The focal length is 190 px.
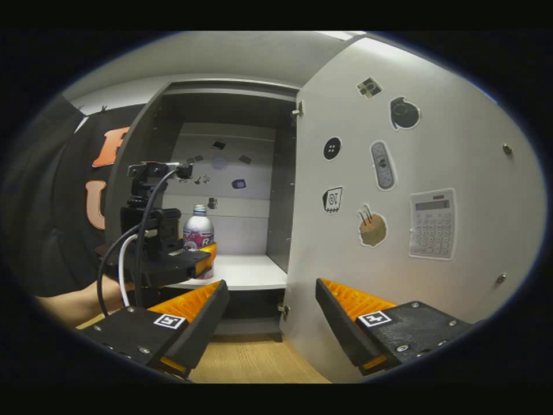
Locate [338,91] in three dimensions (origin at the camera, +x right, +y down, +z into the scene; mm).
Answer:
(101, -211, 226)

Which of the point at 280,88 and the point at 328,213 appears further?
the point at 280,88

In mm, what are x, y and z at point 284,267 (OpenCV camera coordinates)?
(21, 178, 455)

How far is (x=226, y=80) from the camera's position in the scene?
16.09 inches

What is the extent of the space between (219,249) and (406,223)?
61.5 centimetres

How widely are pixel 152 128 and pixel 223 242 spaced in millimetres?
489

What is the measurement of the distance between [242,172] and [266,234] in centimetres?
27.6

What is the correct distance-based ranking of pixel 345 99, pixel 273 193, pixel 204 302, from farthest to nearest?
1. pixel 273 193
2. pixel 345 99
3. pixel 204 302

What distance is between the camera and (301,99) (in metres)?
0.39

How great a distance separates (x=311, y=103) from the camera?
0.33 m

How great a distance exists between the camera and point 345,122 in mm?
216

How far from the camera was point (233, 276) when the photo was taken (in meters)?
0.41

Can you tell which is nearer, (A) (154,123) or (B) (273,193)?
(A) (154,123)

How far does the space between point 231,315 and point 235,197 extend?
472 millimetres

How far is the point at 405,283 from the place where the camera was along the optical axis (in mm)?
112

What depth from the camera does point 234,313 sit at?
0.51m

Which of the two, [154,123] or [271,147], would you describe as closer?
[154,123]

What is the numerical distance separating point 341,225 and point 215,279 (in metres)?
0.32

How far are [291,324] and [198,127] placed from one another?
0.79 metres

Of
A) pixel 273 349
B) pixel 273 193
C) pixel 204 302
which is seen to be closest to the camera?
pixel 204 302

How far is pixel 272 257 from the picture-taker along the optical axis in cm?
57.3

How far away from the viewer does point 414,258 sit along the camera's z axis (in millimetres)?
110

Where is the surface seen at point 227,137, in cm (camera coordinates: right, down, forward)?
(-19.1, -31.5, 65.8)
